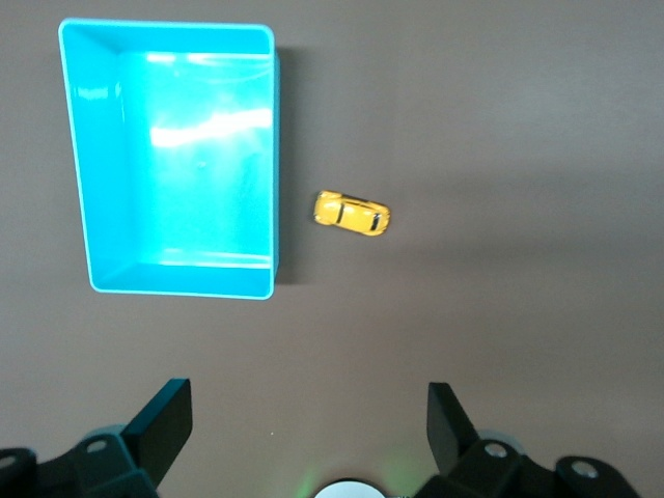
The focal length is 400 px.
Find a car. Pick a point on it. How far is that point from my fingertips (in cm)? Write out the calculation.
Where the fingertips would meet: at (310, 405), depth ≈ 16.4 cm
Car: at (363, 217), depth ≈ 55.8 cm
Ahead = object depth - fingertip depth = 55.8 - 16.4 = 39.4 cm
Right of the fingertips ≈ 5.0 cm
Down from the fingertips ≈ -11.2 cm
Straight-line distance = √(ahead² + right² + down²) = √(39.4² + 5.0² + (-11.2)²) = 41.3 cm
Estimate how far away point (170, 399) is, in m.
0.132
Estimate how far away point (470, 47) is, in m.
0.527
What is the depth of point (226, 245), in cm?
60.5
